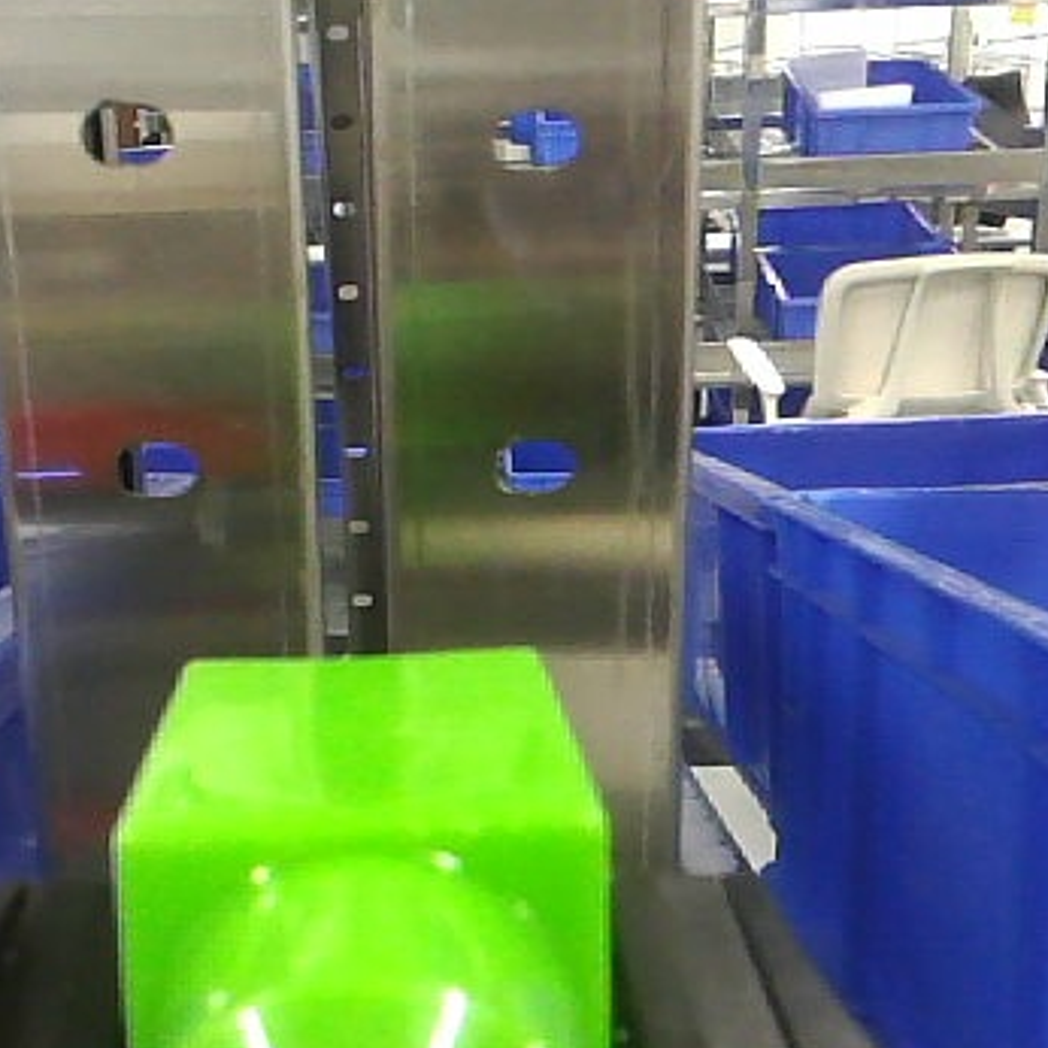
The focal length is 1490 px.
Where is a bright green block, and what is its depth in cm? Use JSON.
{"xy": [355, 804], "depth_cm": 9.2}
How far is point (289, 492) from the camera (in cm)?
20.4
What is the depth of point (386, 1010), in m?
0.080
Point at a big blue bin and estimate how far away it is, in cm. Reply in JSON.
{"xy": [1046, 804], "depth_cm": 31.9}
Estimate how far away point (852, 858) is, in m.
0.480
